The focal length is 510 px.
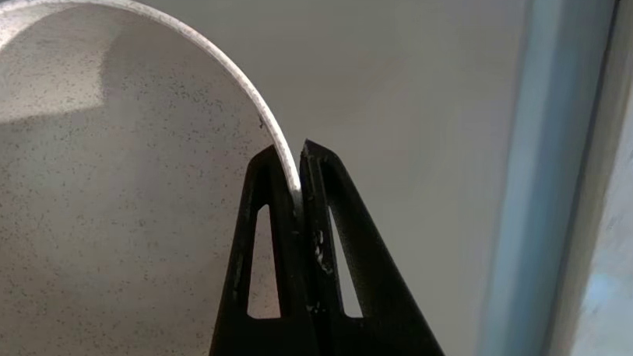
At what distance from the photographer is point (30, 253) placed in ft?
0.56

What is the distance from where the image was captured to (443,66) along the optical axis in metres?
0.24

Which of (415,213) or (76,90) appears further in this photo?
(415,213)

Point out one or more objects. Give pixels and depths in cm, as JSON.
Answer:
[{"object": "white bowl", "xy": [71, 227], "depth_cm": 17.6}]

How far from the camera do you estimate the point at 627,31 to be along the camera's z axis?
189 mm

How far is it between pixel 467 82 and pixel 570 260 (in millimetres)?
89

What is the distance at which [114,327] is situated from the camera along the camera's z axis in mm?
173

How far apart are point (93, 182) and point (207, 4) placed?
0.13m

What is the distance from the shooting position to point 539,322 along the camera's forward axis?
0.25 m

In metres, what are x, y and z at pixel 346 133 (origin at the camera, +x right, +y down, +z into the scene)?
(0.014, -0.023, 0.267)

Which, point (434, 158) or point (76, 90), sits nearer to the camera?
point (76, 90)

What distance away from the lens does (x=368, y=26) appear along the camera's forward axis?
0.801 feet

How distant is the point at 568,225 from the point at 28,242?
221 millimetres

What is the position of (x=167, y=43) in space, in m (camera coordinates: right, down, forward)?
(-0.046, -0.041, 0.150)

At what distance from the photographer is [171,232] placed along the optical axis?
174mm

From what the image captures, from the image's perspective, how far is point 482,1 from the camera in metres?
0.23

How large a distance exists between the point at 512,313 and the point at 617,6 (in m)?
0.15
